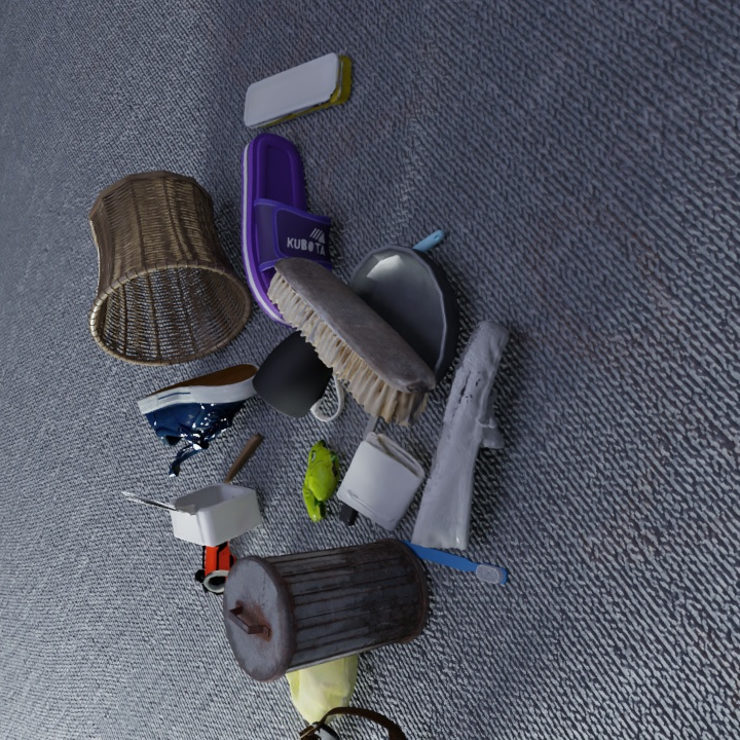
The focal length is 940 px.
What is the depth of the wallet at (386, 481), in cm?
107.2
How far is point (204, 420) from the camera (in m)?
1.311
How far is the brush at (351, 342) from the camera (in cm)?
104.3
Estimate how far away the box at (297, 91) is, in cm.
126.0
